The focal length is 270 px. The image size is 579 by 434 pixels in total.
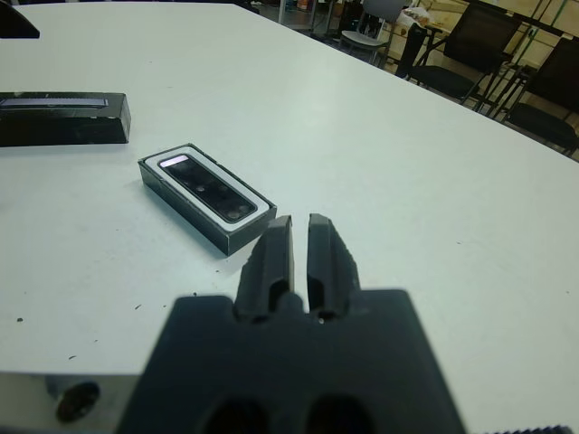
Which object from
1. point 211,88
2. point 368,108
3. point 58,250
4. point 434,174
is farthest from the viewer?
point 368,108

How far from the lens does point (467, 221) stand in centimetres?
27.7

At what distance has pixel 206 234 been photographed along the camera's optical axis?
0.641ft

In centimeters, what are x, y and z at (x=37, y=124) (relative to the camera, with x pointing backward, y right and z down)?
(-22.0, -22.0, -9.1)

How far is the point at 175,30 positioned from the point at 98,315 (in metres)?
0.59

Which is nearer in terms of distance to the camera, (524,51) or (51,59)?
(51,59)

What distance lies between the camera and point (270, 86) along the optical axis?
418mm

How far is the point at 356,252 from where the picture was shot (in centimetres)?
21.8

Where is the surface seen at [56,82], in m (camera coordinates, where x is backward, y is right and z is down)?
(-0.310, -0.288, -0.178)

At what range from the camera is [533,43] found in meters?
2.03

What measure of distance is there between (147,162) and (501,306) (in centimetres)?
30.0

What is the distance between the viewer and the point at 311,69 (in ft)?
1.69

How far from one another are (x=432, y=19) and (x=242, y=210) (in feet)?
10.89

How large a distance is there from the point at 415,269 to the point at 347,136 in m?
0.21

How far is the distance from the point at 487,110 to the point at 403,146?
273.0cm

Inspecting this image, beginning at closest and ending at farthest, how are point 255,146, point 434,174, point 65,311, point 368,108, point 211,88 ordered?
point 65,311 < point 255,146 < point 434,174 < point 211,88 < point 368,108

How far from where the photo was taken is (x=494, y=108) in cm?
230.1

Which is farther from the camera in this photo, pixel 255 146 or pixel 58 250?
pixel 255 146

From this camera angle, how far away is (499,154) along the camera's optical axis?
0.41 metres

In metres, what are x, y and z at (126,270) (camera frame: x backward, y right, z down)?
(-0.168, -0.108, 0.024)

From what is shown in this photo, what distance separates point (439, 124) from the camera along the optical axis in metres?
0.45

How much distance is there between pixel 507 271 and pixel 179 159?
0.30 meters

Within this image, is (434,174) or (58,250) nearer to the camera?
(58,250)
